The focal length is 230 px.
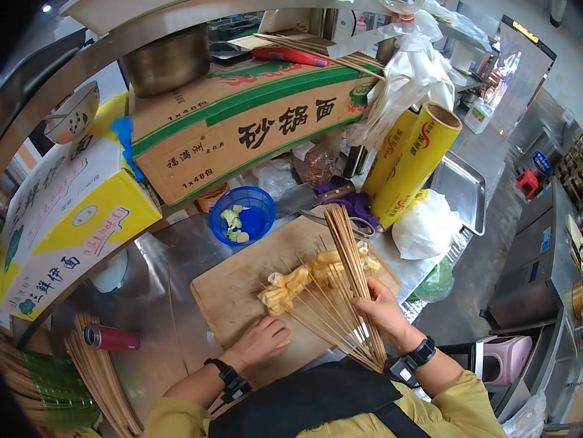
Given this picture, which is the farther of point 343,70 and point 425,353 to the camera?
point 343,70

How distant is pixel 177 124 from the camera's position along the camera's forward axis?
244mm

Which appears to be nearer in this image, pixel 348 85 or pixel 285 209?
pixel 348 85

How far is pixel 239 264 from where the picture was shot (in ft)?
1.849

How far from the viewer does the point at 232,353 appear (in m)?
0.391

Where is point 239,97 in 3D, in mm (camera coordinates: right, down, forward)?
(-75, -167, 272)

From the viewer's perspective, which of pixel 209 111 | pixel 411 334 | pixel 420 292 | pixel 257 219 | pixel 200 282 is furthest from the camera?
pixel 420 292

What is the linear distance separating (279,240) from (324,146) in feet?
0.998

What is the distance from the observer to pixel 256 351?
40.4 centimetres

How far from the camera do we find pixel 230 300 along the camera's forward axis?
0.523m

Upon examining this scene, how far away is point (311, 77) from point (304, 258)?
434 millimetres

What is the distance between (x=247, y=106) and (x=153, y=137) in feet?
0.431

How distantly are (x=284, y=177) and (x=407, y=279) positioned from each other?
0.494 meters

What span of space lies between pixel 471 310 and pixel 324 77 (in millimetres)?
1976

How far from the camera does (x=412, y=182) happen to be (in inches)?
17.45

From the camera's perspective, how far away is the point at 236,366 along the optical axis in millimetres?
369

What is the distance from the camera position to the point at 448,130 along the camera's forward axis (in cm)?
30.2

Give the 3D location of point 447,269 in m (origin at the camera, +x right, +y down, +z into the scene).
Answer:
(0.950, 0.307, 1.102)

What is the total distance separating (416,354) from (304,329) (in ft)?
0.926

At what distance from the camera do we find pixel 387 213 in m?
0.563

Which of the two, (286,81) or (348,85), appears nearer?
(286,81)

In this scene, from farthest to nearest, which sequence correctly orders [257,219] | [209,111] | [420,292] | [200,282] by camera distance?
[420,292], [257,219], [200,282], [209,111]

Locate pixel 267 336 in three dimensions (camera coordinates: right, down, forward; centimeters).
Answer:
(-5.4, 24.8, 43.2)
